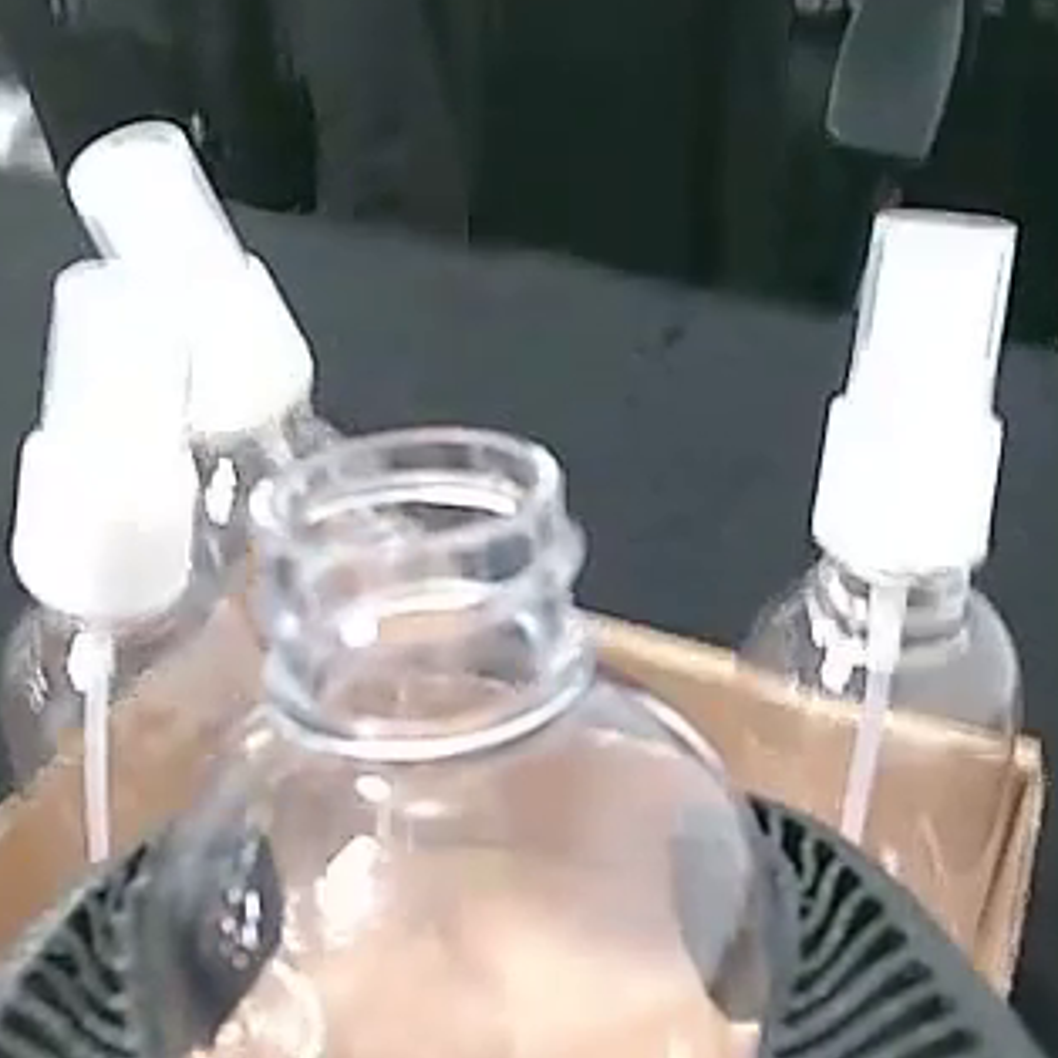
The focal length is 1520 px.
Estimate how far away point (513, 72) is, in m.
0.606
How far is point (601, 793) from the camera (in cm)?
10.7
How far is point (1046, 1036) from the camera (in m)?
0.264
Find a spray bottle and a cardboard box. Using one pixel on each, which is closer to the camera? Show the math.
Spray bottle: pixel (102, 544), depth ≈ 18.2 cm
Cardboard box: pixel (955, 786), depth ≈ 20.7 cm
Compare the depths: 18.2 < 20.7
Answer: spray bottle
